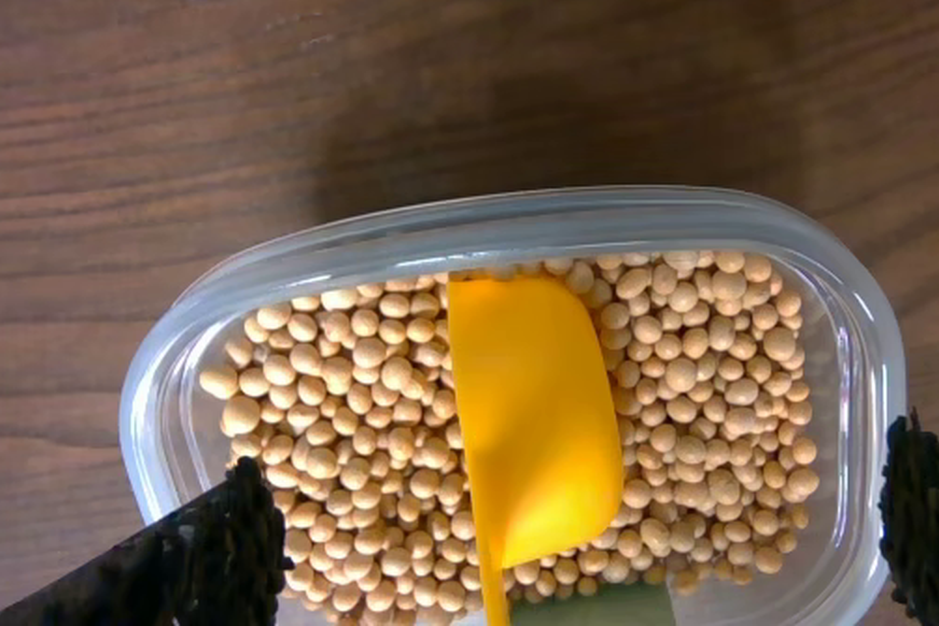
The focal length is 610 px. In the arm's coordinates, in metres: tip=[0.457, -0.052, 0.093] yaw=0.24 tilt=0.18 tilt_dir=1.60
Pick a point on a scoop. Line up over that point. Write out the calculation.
Scoop: at (531, 374)
Spot straight below the gripper: (553, 405)
Gap right in the image ≈ -0.006 m
Gap up in the image ≈ 0.007 m
Image right, in the arm's axes = (cos(yaw), sin(yaw)) = (cos(0.24), sin(0.24)) = (0.971, 0.238)
Image up, in the arm's axes = (-sin(yaw), cos(yaw)) = (-0.238, 0.971)
Move = gap right * image right + gap up * image up = -0.006 * (0.971, 0.238) + 0.007 * (-0.238, 0.971) = (-0.007, 0.005) m
Goal = tip + move = (0.457, -0.052) + (-0.007, 0.005) = (0.450, -0.047) m
Distance to move = sqrt((-0.007)^2 + 0.005^2) = 0.009 m
Lined up before moving (within 0.02 m)? 0.009 < 0.02, so yes
